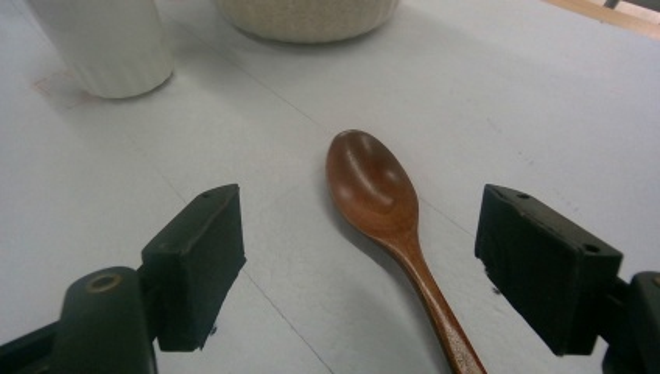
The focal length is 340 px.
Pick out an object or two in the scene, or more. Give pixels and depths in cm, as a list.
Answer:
- small white ribbed cup [105,41]: 18.9 cm
- brown wooden spoon [385,208]: 15.9 cm

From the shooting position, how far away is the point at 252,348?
13.3cm

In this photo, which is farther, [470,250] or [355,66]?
[355,66]

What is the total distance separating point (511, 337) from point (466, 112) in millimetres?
144

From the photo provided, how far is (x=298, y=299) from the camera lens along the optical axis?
14.6cm

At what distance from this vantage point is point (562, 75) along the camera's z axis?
259mm

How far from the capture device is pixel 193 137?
0.20 meters

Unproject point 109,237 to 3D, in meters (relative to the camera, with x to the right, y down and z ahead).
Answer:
(-0.105, 0.025, 0.161)

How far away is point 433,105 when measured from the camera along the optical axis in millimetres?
231

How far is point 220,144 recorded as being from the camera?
0.661 feet

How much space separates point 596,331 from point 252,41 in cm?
27.9

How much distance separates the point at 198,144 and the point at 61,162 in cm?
7.5

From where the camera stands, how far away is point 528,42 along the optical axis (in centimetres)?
28.9

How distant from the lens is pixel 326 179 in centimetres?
17.6

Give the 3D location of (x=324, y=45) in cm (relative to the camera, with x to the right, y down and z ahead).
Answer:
(-0.4, -11.4, 27.3)

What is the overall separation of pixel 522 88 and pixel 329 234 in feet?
0.62

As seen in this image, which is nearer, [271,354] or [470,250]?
[271,354]

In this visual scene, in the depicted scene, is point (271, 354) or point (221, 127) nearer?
point (271, 354)
